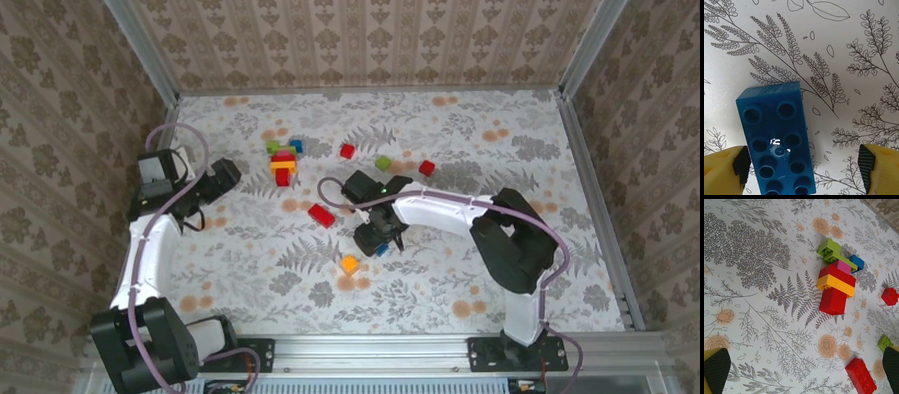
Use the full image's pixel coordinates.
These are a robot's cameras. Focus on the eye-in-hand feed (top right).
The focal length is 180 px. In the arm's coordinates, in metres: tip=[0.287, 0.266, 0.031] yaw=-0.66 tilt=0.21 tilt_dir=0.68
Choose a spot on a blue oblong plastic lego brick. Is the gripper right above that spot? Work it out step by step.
Blue oblong plastic lego brick: pixel (775, 136)
Where the gripper would land: (804, 153)
Offset right in the picture ~ -0.015 m
Offset up in the picture ~ 0.011 m
Picture right, in the arm's axes = (cos(yaw), sin(yaw)) = (cos(-0.66), sin(-0.66)) = (0.790, -0.613)
Picture up, in the arm's axes = (-sin(yaw), cos(yaw)) = (0.613, 0.790)
Move = offset right * picture right + offset up * picture up = -0.015 * (0.790, -0.613) + 0.011 * (0.613, 0.790) = (-0.005, 0.018) m
Target = tip + move = (0.287, 0.266) + (-0.005, 0.018) = (0.282, 0.284) m
Length of the move = sqrt((-0.005)**2 + 0.018**2) = 0.019 m
Lined up (within 0.02 m)? 0.019 < 0.02, so yes
